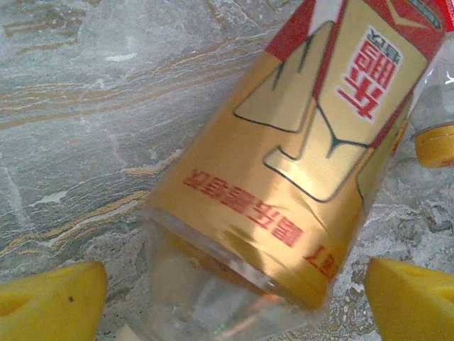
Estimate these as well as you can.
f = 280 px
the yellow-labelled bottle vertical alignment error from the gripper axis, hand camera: 1.6 inches up.
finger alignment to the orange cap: 4.3 inches right; 0.8 inches up.
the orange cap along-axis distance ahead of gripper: 3.0 inches.
